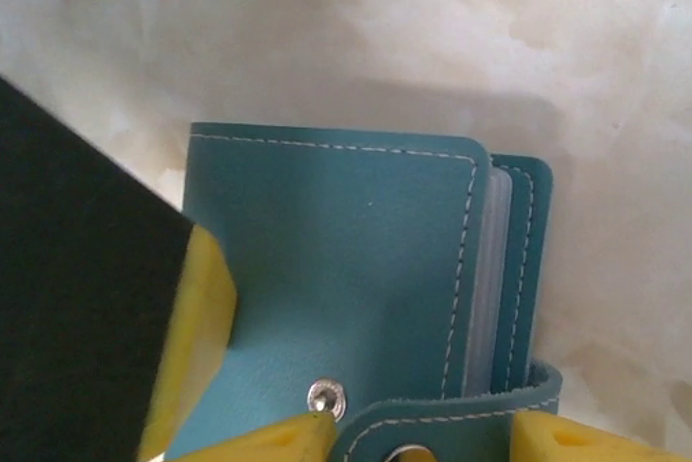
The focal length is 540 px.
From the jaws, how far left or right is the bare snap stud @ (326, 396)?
Left by 19 millimeters
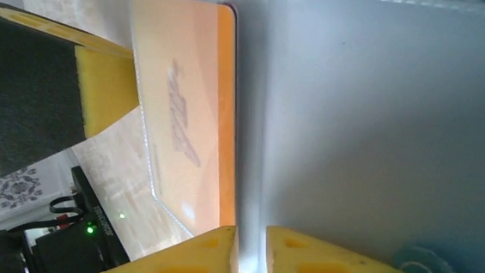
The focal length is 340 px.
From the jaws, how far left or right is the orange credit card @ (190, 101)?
Left by 18 millimeters
